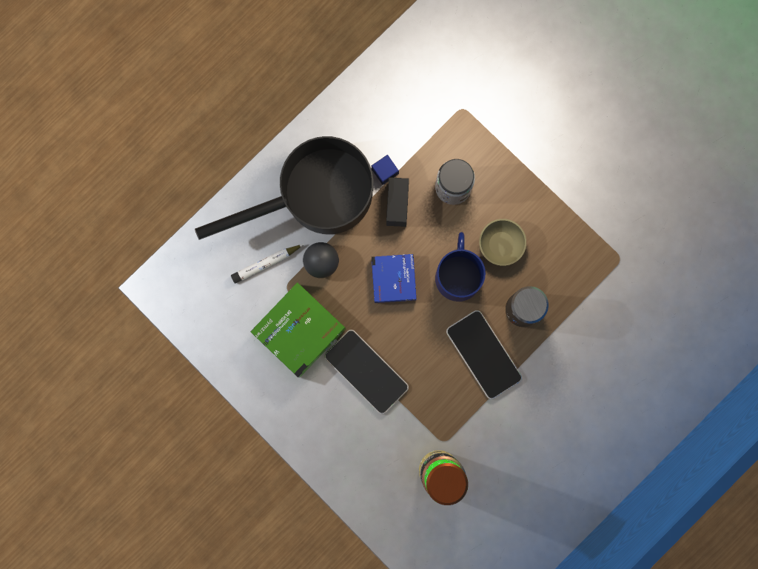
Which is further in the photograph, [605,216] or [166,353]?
[166,353]

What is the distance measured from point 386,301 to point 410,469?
0.313m

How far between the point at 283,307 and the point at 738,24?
101.9 centimetres

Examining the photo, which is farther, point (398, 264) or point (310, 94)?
point (310, 94)

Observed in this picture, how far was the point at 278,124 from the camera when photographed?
315.4 centimetres

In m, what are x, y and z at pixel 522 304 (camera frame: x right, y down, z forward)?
(0.255, 0.036, 2.169)

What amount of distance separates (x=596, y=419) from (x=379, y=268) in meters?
0.490

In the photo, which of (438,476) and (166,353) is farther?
(166,353)

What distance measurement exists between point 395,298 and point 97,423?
3.783 feet

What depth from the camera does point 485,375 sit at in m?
2.272

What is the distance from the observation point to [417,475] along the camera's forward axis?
2.267 meters

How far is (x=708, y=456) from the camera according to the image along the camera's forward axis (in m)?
2.019

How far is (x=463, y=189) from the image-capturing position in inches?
86.28

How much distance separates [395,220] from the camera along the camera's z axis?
2.247 meters

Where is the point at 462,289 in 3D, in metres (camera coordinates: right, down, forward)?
(0.156, 0.009, 2.291)

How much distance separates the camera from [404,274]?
89.41 inches

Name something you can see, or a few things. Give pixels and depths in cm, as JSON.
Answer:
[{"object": "can", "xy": [527, 307], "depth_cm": 216.9}, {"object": "phone", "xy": [366, 371], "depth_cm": 227.5}]

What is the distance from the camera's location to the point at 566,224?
230.4cm
